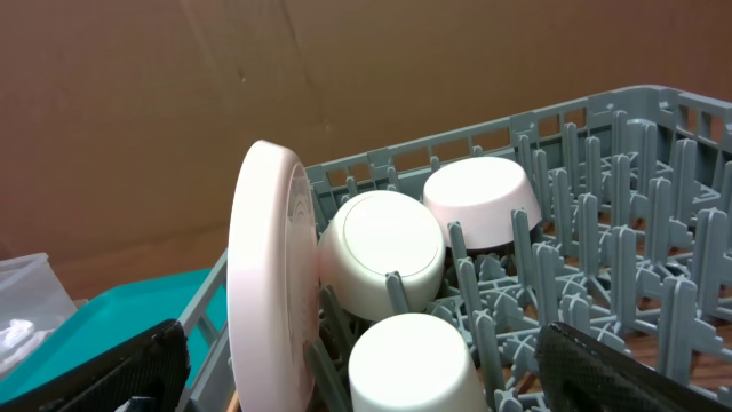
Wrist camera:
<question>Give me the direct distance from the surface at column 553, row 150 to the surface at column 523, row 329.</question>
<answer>275 millimetres</answer>
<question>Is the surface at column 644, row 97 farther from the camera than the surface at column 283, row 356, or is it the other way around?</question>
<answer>The surface at column 644, row 97</answer>
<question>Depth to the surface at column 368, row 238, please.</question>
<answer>299 millimetres</answer>
